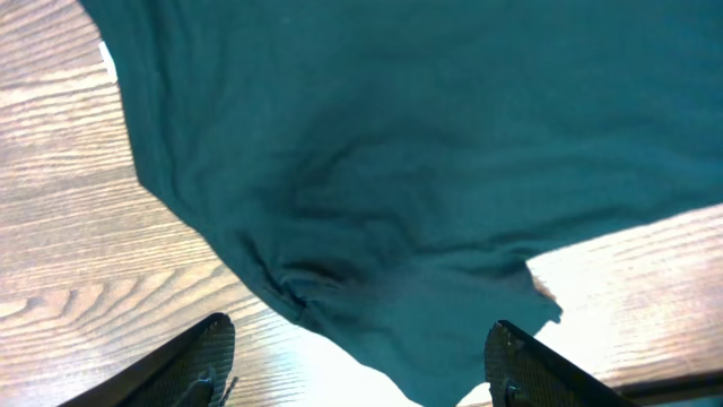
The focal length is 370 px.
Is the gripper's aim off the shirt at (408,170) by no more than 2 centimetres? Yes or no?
No

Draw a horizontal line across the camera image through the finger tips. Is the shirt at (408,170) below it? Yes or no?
No

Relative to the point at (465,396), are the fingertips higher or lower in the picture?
Higher

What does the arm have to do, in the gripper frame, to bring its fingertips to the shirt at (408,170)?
Right: 3.4 centimetres / down: 2.7 centimetres / forward: 19.0 centimetres

